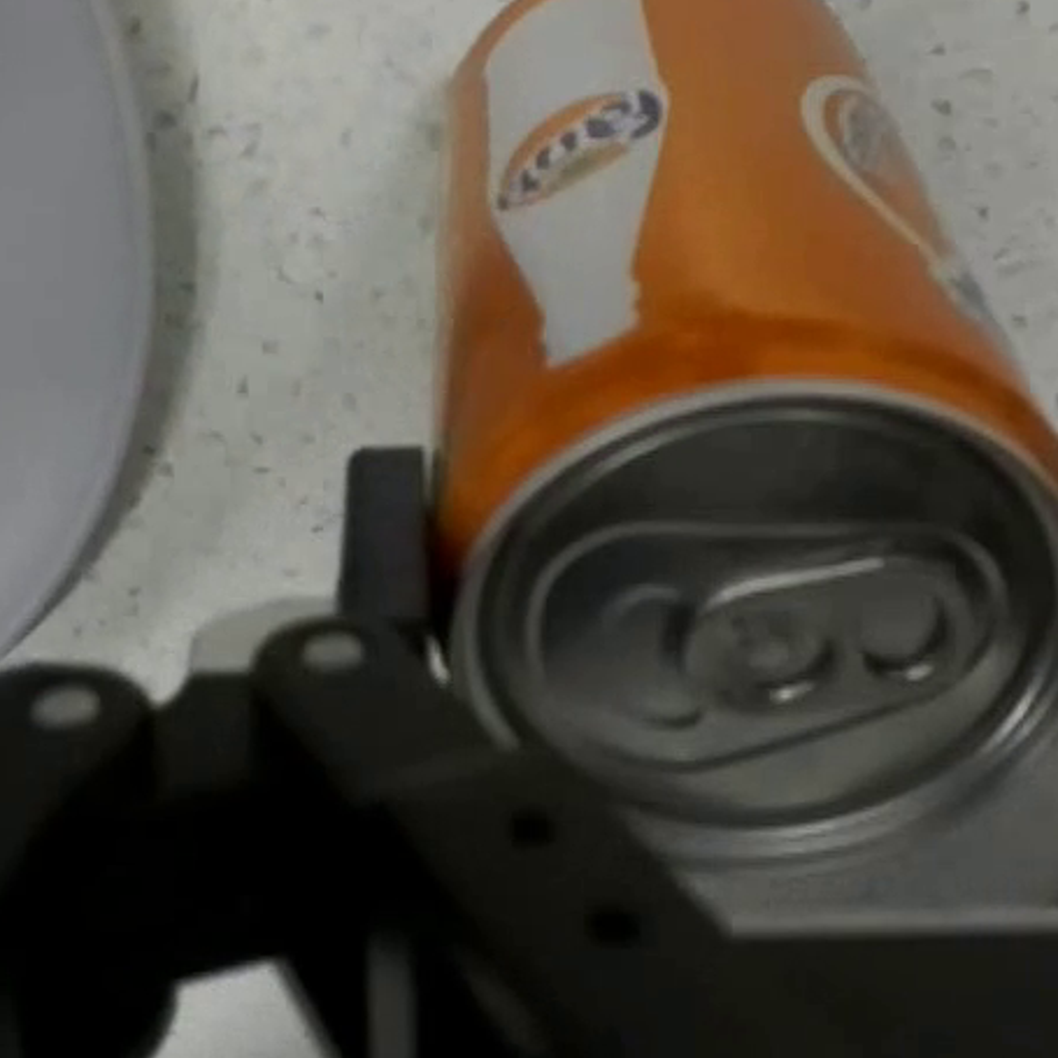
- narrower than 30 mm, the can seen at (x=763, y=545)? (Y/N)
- N
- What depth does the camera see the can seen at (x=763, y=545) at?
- About 146 mm.
